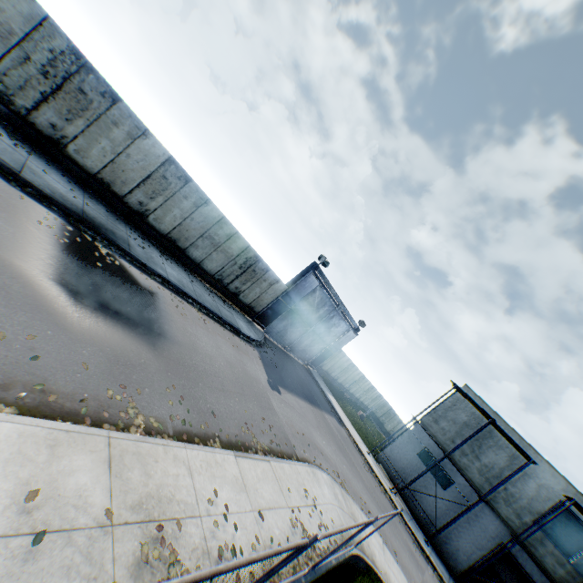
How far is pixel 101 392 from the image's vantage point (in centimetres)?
577

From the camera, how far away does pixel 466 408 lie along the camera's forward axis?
2433cm

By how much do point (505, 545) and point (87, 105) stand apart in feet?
114

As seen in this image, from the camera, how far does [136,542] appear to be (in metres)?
4.21

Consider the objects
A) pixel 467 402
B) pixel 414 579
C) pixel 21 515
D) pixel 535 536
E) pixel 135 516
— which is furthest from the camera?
pixel 467 402

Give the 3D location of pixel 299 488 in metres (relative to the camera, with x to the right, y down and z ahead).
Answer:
(0.25, 6.44, 9.52)

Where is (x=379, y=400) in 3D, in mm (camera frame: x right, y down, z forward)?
(13749, 17026, 45594)

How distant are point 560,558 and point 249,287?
2599cm

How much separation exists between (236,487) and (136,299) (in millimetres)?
6279

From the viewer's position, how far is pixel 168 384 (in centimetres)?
775

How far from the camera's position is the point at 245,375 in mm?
12938

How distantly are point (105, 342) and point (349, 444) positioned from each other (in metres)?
19.2

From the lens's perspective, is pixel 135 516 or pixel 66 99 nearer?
pixel 135 516

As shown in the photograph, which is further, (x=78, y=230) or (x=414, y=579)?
(x=414, y=579)

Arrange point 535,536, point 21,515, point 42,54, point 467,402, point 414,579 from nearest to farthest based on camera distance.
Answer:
point 21,515 → point 42,54 → point 414,579 → point 535,536 → point 467,402

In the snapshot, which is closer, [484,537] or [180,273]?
[180,273]

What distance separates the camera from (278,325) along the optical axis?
2250cm

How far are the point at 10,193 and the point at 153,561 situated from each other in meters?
9.09

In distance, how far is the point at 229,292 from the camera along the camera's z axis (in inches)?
721

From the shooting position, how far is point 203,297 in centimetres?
1487

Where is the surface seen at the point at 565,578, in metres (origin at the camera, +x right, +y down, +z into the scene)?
(16.73, 17.56, 17.81)

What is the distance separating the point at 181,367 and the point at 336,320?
60.4ft

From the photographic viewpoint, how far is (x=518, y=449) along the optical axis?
20422 millimetres
